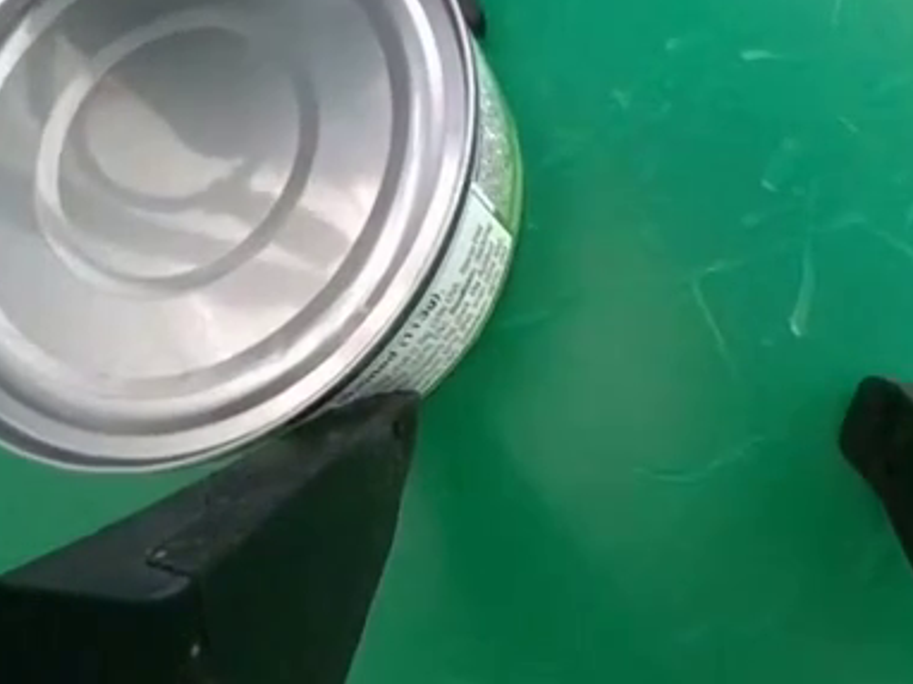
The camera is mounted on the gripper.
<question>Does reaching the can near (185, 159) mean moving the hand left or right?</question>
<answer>left</answer>
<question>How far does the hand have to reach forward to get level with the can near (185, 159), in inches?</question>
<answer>0.5</answer>
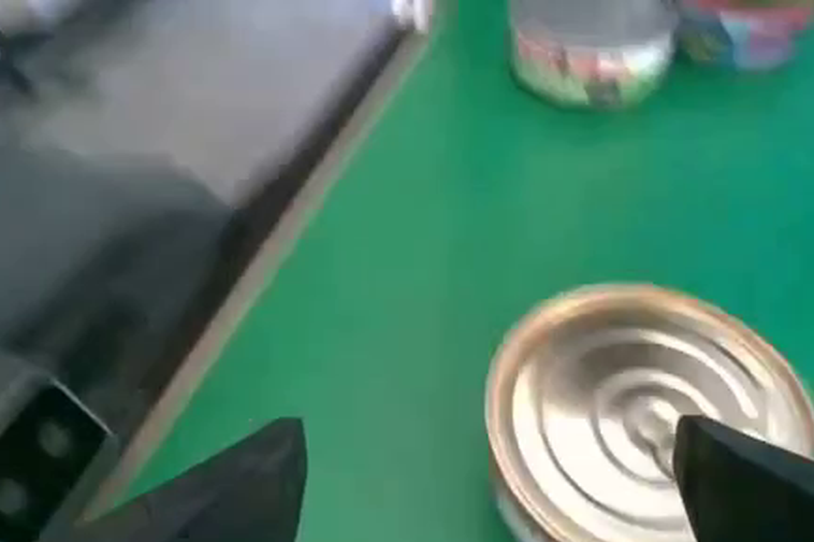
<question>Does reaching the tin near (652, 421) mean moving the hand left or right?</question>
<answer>right</answer>
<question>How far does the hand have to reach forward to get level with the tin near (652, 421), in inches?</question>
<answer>1.6</answer>
